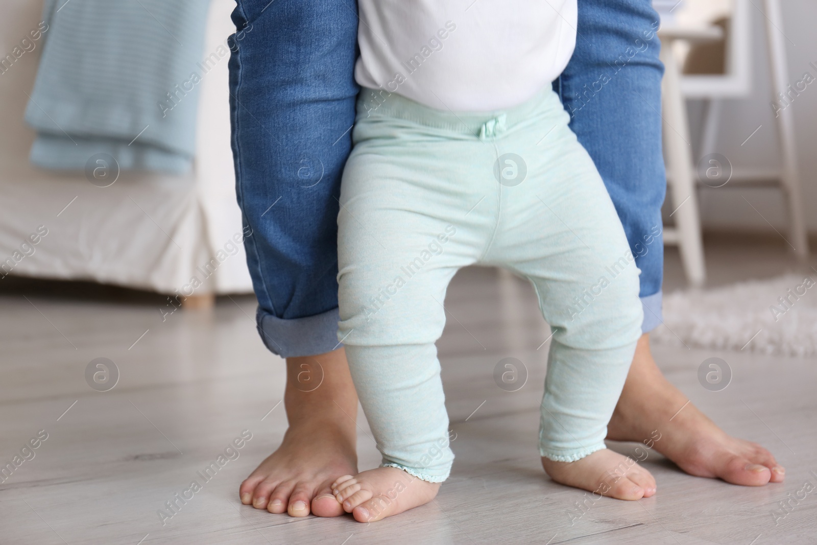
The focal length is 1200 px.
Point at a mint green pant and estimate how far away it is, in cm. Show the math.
Location: (465, 223)
Opposite edges: (439, 112), (543, 455)
Size in pixels = sqrt((543 - 439)^2 + (455 - 112)^2) = 358 px
Physical size: about 32.0 cm
Distance = focal length * physical size / size in pixels = 1200 * 32.0 / 358 = 107.3 cm
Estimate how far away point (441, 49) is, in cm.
105.7
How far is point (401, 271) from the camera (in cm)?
103.6
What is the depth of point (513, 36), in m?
1.058
